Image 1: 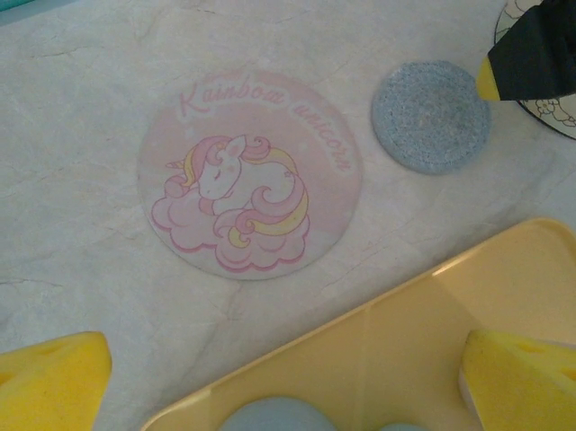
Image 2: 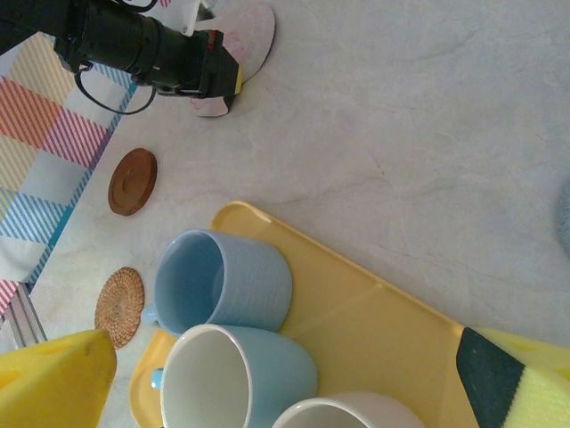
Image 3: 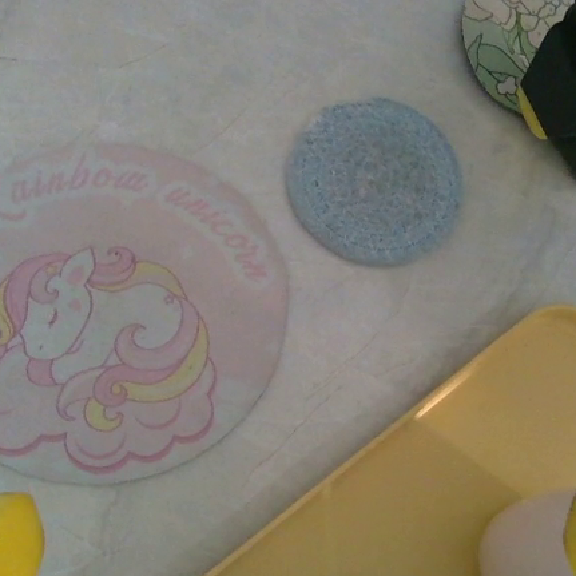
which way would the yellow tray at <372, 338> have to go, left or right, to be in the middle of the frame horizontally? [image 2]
left

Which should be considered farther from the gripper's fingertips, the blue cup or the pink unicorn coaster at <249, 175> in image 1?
pink unicorn coaster

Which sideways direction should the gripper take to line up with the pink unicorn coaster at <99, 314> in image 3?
left

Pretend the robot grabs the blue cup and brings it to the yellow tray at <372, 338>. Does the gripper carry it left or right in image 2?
right

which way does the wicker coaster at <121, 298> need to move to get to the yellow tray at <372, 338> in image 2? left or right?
right

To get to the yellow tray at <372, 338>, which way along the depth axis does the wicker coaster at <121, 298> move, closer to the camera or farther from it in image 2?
closer

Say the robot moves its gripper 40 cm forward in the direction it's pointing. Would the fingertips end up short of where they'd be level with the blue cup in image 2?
nope

